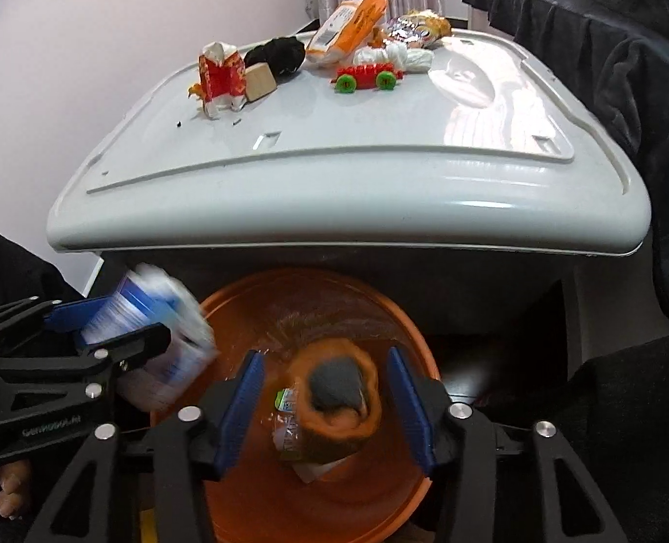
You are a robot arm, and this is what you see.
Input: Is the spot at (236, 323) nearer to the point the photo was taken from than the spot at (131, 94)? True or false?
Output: true
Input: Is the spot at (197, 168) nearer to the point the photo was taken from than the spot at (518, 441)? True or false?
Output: false
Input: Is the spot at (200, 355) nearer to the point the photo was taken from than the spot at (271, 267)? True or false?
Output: true
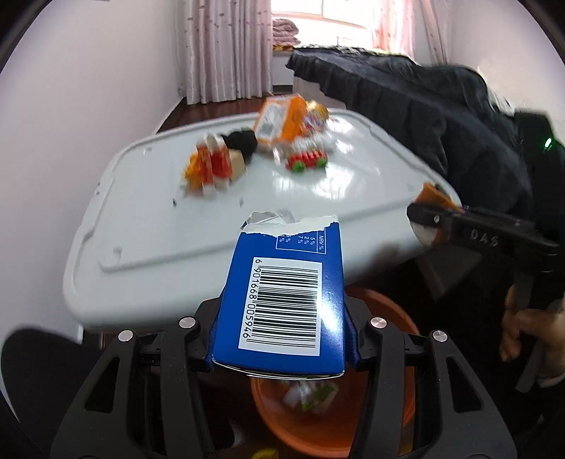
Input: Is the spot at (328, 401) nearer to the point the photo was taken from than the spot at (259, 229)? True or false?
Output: false
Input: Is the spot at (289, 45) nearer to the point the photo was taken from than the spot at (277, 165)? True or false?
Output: false
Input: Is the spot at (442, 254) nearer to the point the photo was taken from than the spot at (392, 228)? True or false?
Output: false
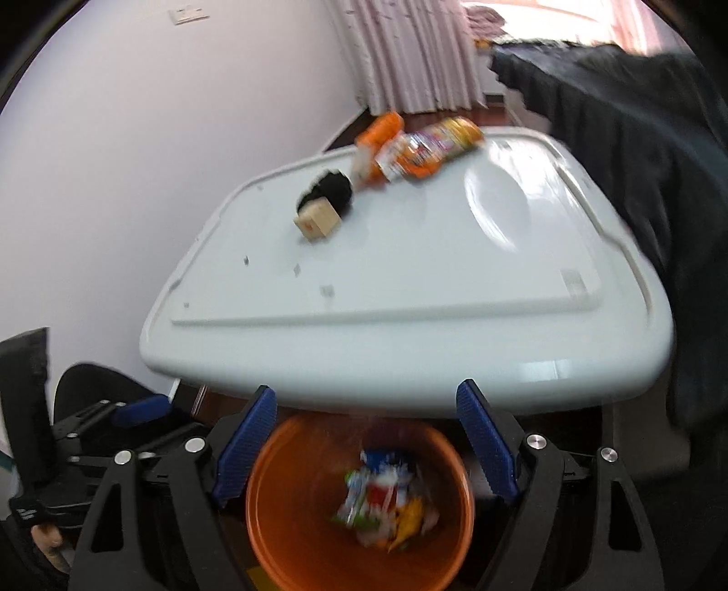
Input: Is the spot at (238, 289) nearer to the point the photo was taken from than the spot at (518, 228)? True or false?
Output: false
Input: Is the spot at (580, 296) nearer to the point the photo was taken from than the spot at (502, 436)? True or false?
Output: false
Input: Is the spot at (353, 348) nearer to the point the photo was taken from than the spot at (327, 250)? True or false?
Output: true
